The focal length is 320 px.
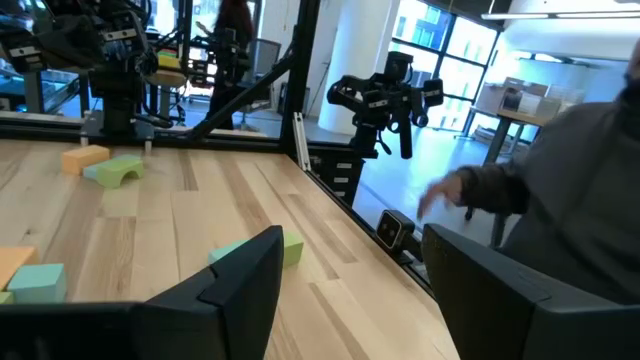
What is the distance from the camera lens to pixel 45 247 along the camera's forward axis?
340 mm

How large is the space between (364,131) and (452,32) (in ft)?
14.129

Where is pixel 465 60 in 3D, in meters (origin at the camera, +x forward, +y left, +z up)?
(4.478, -1.981, 1.710)

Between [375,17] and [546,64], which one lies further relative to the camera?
[546,64]

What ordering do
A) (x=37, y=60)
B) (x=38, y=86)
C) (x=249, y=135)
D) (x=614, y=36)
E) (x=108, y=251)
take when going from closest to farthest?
1. (x=108, y=251)
2. (x=37, y=60)
3. (x=249, y=135)
4. (x=38, y=86)
5. (x=614, y=36)

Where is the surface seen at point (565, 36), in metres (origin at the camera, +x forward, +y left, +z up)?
(3.960, -2.996, 1.816)

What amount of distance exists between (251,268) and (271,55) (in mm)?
4013

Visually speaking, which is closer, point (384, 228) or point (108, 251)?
point (108, 251)

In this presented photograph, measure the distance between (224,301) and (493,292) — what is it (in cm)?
5.5

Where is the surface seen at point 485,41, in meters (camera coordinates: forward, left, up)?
(4.400, -2.224, 1.944)

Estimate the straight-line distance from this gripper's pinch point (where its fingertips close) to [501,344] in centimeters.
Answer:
5.3

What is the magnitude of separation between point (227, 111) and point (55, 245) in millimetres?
444

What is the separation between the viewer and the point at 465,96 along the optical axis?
462.7 cm

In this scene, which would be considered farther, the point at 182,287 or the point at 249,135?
the point at 249,135

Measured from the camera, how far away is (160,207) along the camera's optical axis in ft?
1.516

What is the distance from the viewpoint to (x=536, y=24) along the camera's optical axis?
4109 millimetres

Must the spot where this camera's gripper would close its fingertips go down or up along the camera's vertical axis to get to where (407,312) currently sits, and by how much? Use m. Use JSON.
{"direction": "down", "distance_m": 0.125}

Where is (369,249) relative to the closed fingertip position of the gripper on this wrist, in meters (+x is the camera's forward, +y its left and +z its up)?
(0.361, -0.057, -0.077)

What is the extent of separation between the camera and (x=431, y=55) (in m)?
4.477

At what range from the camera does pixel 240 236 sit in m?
0.435

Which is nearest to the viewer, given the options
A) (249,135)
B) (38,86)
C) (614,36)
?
(249,135)

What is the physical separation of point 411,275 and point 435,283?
0.353 m

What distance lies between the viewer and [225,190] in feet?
1.817

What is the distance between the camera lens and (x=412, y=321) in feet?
1.141

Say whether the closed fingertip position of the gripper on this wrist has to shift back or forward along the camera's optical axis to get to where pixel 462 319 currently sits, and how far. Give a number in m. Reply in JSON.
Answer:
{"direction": "back", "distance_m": 0.028}

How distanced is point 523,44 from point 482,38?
0.513 m

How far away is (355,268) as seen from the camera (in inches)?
16.44
